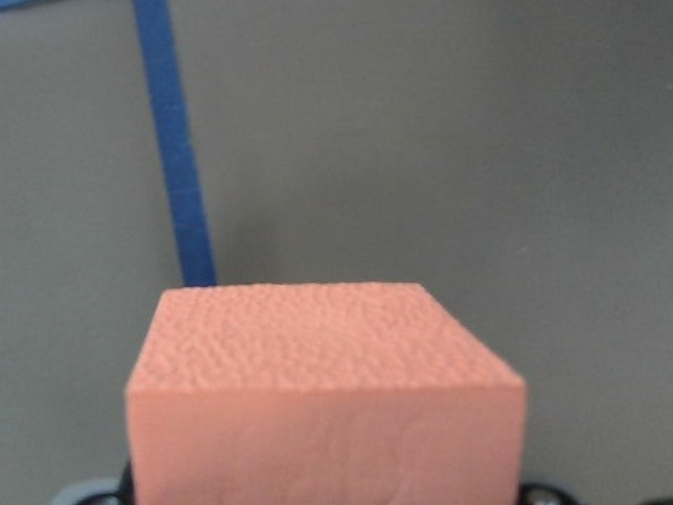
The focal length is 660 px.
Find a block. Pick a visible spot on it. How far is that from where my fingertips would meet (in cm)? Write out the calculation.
Where the fingertips would meet: pixel (297, 436), depth: about 16.0 cm
Block: pixel (297, 410), depth: about 10.0 cm
Ahead = object depth - fingertip depth = 10.0 - 16.0 = -6.0 cm
Right of the fingertips: about -0.5 cm
Down from the fingertips: about -2.6 cm
Straight-line distance = sqrt(ahead^2 + right^2 + down^2) = sqrt((-6.0)^2 + (-0.5)^2 + (-2.6)^2) = 6.6 cm
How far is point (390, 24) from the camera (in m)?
0.19
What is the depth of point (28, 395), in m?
0.20
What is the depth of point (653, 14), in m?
0.18
